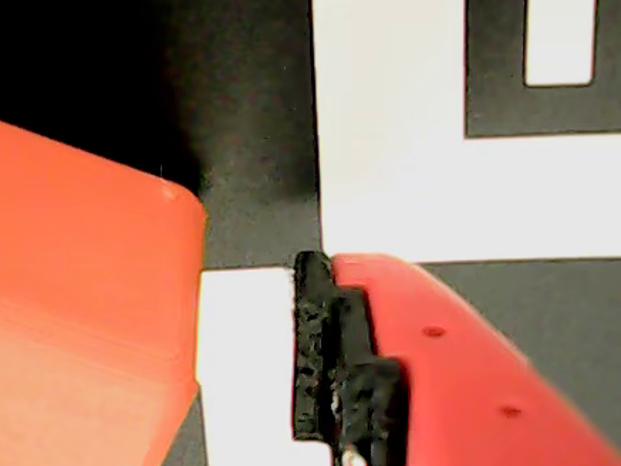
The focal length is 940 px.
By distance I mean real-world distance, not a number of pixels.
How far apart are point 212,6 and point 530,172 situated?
5.7cm

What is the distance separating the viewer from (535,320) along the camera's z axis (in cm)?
16.2

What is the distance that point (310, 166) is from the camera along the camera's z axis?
0.152 m

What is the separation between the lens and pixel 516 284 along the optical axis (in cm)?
16.0

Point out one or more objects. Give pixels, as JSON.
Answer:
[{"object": "cube", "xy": [6, 357]}]

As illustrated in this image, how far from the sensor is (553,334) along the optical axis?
16.3 centimetres

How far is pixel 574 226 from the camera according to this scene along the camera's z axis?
0.512ft

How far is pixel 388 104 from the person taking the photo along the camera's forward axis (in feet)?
0.484

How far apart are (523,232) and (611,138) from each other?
0.021m

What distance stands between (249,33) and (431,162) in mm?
36

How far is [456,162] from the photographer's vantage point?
152 mm

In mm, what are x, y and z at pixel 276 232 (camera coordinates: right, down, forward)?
(-6, 0, 156)

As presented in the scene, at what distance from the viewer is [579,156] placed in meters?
0.151

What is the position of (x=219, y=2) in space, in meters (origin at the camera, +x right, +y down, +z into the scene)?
(-0.014, -0.035, 0.141)

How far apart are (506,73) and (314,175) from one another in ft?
0.113
